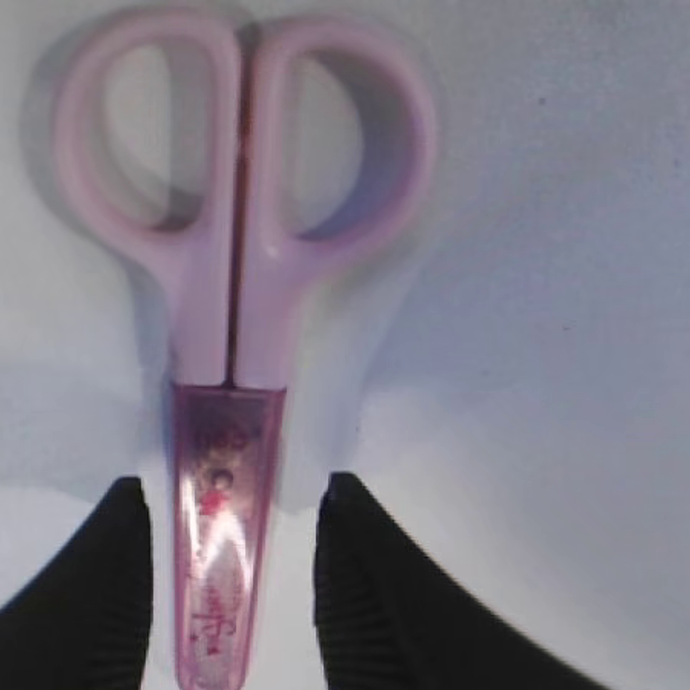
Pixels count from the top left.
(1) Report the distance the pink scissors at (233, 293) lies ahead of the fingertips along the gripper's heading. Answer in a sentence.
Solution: Moving straight along its axis, the tool tip reaches the level of the pink scissors at (233, 293) after 0.3 inches.
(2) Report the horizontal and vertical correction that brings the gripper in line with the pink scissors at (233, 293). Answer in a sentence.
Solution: Aligning the claw with the pink scissors at (233, 293) in the tool frame takes 0.0 inches right and 1.3 inches up.
